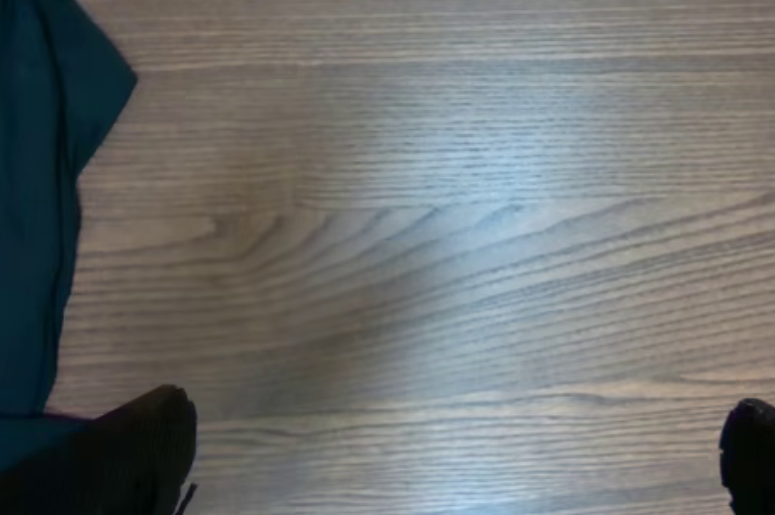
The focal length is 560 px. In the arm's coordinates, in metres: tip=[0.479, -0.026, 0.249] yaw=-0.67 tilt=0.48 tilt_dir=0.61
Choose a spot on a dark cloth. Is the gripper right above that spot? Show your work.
Dark cloth: at (23, 79)
Where the gripper would land: (400, 277)
Offset right in the image ≈ -0.202 m
Offset up in the image ≈ 0.108 m
Image right, in the arm's axes = (cos(yaw), sin(yaw)) = (cos(-0.67), sin(-0.67)) = (0.784, -0.621)
Image up, in the arm's axes = (-sin(yaw), cos(yaw)) = (0.621, 0.784)
Move = offset right · image right + offset up · image up = -0.202 · (0.784, -0.621) + 0.108 · (0.621, 0.784) = (-0.091, 0.210) m
Goal = tip + move = (0.479, -0.026) + (-0.091, 0.210) = (0.388, 0.184) m
Length of the move = √((-0.091)² + 0.210²) = 0.229 m
Lined up (within 0.02 m)? 0.229 ≥ 0.02, so no
